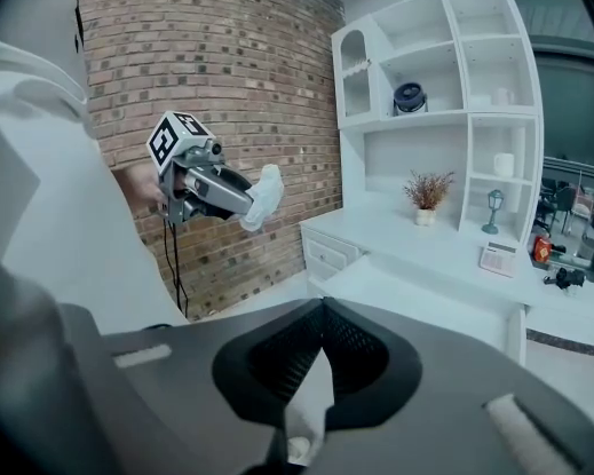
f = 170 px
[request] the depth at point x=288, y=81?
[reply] It's 76.3 centimetres away.
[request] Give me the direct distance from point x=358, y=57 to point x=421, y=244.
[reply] The distance is about 108.8 centimetres.
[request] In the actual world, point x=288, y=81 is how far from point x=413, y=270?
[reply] My estimate is 113.3 centimetres.
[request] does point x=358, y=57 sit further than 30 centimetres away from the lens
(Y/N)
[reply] Y
